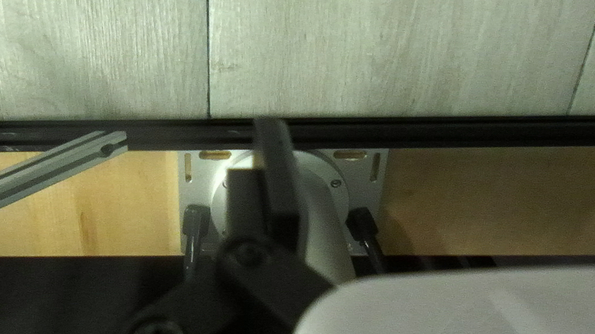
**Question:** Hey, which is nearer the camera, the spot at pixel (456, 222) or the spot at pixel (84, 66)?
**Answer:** spot at pixel (84, 66)

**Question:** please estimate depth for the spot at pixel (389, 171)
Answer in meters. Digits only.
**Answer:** 0.553

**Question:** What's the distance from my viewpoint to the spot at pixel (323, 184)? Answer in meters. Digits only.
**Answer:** 0.520

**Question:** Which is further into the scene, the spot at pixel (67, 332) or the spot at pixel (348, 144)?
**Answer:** spot at pixel (67, 332)

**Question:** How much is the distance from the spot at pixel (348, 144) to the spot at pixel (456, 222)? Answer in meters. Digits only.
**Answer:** 0.156

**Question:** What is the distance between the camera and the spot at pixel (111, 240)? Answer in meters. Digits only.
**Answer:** 0.567

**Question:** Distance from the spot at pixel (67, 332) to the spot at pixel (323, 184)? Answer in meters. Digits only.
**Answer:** 0.480

